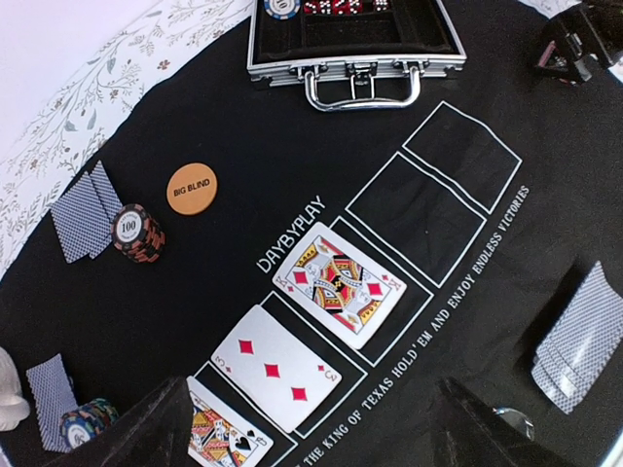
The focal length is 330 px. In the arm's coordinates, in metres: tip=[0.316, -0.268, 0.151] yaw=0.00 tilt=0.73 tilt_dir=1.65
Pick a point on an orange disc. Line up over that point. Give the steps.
Orange disc: pixel (191, 190)
Spot straight below the gripper: (326, 355)
Gap right in the picture ≈ -0.114 m
Gap up in the picture ≈ 0.134 m
Picture right, in the arm's axes = (cos(yaw), sin(yaw)) = (cos(0.00), sin(0.00)) = (1.000, 0.000)
Picture up, in the arm's axes = (-sin(yaw), cos(yaw)) = (0.000, 1.000)
Move = gap right × picture right + gap up × picture up = -0.114 × (1.000, 0.000) + 0.134 × (0.000, 1.000) = (-0.114, 0.134) m
Goal = tip + move = (0.316, -0.268) + (-0.114, 0.134) = (0.202, -0.134) m
Distance to move = √((-0.114)² + 0.134²) = 0.176 m
Lined up before the move (within 0.02 m)? 0.176 ≥ 0.02, so no
